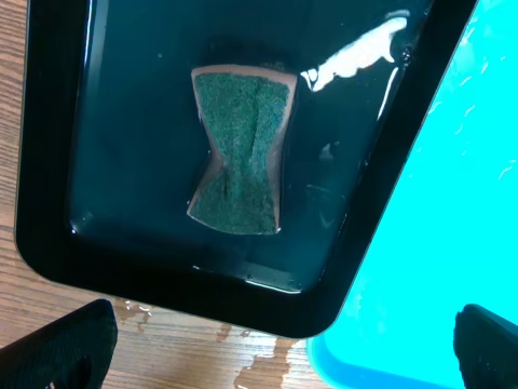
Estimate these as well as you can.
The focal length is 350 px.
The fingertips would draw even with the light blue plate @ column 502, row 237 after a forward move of 13 cm.
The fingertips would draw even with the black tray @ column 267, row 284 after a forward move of 12 cm.
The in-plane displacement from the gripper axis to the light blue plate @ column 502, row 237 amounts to 15 cm to the right and 6 cm down.
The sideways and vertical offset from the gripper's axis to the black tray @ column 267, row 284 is 1 cm to the left and 9 cm down.
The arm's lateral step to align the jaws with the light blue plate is 15 cm to the right.
